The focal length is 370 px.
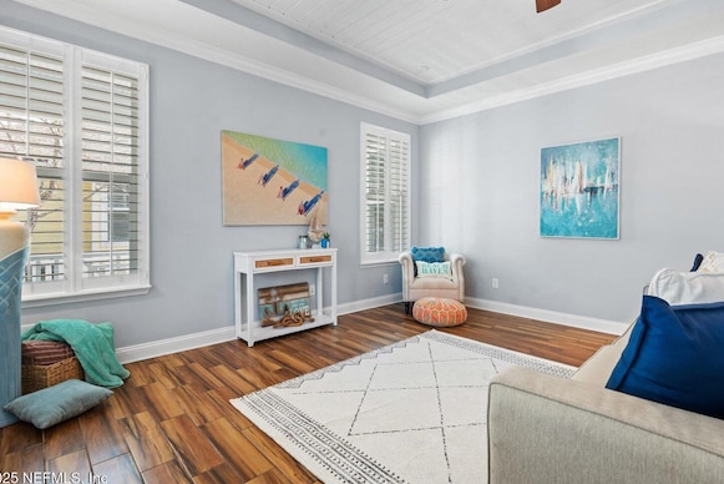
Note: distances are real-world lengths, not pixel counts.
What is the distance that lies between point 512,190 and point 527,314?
4.87 feet

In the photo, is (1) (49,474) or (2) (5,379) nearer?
(1) (49,474)

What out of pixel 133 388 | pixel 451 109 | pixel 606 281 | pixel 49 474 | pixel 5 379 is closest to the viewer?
pixel 49 474

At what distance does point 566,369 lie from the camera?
2.79m

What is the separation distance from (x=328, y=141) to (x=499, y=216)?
2270 millimetres

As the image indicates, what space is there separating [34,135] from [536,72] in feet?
14.2

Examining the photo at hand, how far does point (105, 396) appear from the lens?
226 cm

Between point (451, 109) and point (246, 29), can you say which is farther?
point (451, 109)

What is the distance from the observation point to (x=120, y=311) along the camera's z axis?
117 inches

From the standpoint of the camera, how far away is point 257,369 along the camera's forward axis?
9.46 ft

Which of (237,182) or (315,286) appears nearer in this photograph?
(237,182)

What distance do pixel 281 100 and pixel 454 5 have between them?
188cm

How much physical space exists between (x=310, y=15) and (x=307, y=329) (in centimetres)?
291

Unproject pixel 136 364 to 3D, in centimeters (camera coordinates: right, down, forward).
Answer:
(-175, 95, 296)

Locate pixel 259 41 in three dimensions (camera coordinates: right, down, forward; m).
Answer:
(-0.87, -1.72, 3.19)

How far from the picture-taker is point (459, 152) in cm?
496

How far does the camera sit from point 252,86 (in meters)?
3.63

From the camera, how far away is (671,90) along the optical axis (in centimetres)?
331

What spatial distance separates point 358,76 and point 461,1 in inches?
53.5

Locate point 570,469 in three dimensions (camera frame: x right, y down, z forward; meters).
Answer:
(0.51, 0.55, 0.91)

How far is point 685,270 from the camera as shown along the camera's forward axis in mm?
3257

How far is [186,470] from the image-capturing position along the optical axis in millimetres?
1729

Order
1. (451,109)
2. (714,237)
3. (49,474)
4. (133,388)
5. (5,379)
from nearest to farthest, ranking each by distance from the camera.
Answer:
(49,474)
(5,379)
(133,388)
(714,237)
(451,109)
